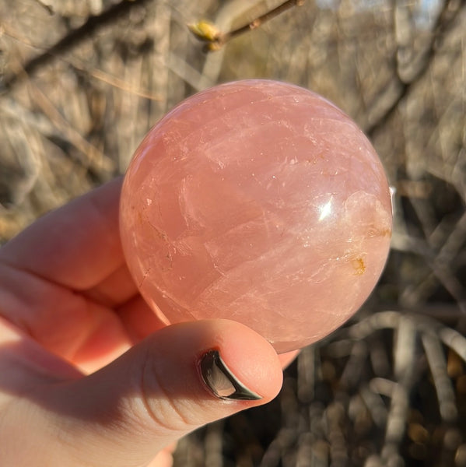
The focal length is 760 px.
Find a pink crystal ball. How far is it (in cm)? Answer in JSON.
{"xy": [256, 213], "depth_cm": 16.8}
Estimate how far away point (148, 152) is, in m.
0.183
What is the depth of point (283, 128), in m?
0.175
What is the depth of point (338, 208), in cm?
17.2
